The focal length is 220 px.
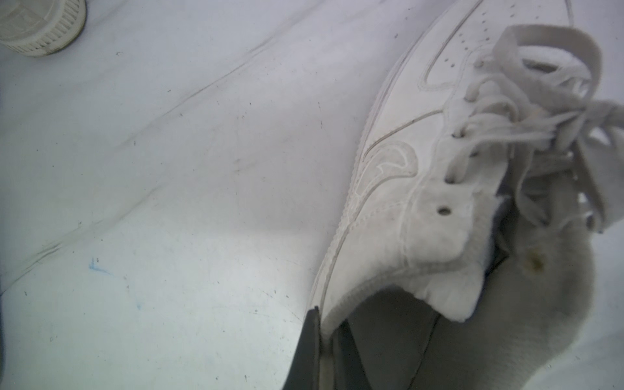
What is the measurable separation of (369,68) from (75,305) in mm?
301

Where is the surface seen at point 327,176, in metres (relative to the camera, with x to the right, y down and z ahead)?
(0.006, -0.014, 0.171)

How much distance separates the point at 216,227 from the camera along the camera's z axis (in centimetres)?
17.6

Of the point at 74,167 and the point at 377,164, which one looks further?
the point at 74,167

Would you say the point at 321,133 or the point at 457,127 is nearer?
the point at 457,127

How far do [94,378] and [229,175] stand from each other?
0.194 m

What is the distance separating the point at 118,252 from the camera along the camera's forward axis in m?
0.181

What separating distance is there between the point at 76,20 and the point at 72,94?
57 mm

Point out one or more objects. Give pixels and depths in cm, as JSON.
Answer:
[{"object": "shoe", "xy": [398, 168], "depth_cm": 8.5}]

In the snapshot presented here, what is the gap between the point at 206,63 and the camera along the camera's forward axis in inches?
6.98

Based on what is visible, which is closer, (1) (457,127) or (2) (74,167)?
(1) (457,127)

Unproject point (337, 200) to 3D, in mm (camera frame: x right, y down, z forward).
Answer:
(14, 4, 170)

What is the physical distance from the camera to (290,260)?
0.172 metres

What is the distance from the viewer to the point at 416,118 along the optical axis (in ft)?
0.322

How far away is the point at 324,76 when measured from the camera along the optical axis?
171mm

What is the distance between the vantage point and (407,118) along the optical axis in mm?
102

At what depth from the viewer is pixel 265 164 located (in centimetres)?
17.4

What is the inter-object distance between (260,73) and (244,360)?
8.42 inches
